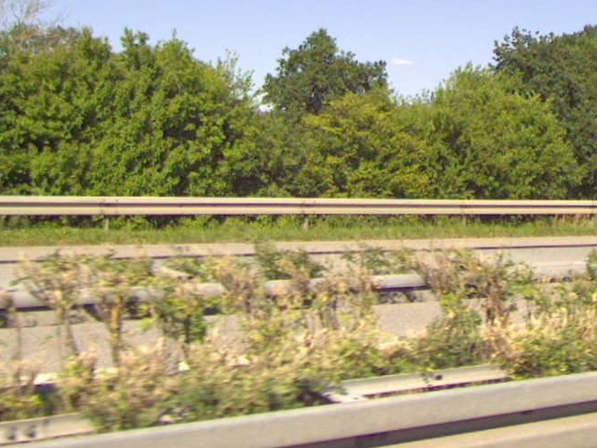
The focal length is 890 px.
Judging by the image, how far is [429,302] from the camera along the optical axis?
4.75 meters

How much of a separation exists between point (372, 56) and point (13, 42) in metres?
35.8

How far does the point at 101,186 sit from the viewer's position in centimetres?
1848

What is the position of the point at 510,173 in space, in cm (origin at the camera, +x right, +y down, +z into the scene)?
(579, -133, 2403)

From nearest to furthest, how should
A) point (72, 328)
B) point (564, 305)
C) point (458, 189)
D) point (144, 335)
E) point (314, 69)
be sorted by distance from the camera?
point (72, 328) < point (144, 335) < point (564, 305) < point (458, 189) < point (314, 69)

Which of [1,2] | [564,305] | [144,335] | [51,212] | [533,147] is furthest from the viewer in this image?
[1,2]

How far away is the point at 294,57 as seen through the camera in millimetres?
56806

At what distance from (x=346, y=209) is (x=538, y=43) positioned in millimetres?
27919

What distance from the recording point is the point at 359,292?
4318mm

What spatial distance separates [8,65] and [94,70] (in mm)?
1998

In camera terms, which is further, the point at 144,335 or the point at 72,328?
the point at 144,335

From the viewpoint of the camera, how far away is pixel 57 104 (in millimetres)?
18115

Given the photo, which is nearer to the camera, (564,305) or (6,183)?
(564,305)

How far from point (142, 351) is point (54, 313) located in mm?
965

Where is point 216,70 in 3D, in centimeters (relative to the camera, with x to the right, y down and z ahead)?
(-186, -333, 2007)

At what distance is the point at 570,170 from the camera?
992 inches

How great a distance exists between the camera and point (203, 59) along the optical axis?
21.6 meters

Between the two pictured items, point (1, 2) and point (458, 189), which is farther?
point (1, 2)

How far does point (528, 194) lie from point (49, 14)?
1670cm

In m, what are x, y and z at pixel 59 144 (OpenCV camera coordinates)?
(-4.66, -1.50, 17.59)

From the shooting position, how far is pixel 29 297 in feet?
12.8

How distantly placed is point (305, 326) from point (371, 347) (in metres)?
0.37

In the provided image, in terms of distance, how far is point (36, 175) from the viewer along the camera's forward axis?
59.1 feet
